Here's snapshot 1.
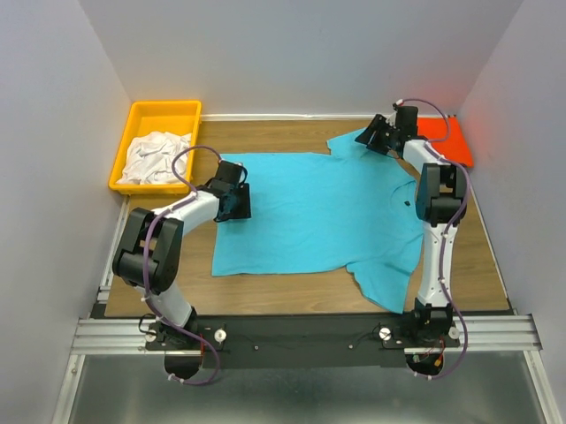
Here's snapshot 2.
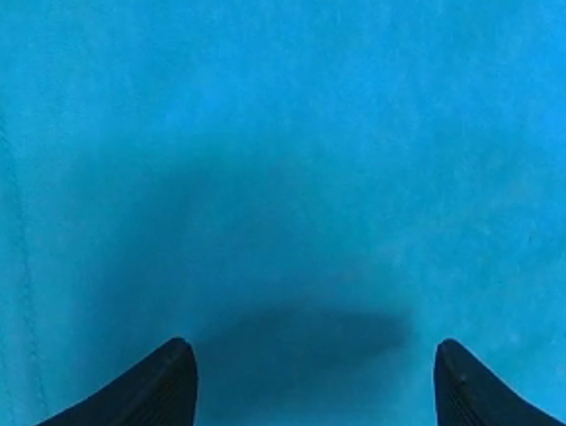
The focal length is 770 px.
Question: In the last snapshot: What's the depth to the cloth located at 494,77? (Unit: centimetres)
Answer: 14.5 centimetres.

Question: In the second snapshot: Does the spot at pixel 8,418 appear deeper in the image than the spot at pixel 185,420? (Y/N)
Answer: Y

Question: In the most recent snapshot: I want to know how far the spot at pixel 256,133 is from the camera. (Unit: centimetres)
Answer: It's roughly 14.6 centimetres from the lens.

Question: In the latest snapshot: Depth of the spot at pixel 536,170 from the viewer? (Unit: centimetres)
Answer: Its depth is about 15.1 centimetres.

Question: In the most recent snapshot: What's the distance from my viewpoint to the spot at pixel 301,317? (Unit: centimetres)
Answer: 15.7 centimetres, roughly.

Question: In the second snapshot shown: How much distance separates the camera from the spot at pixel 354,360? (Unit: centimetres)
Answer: Around 16.0 centimetres.

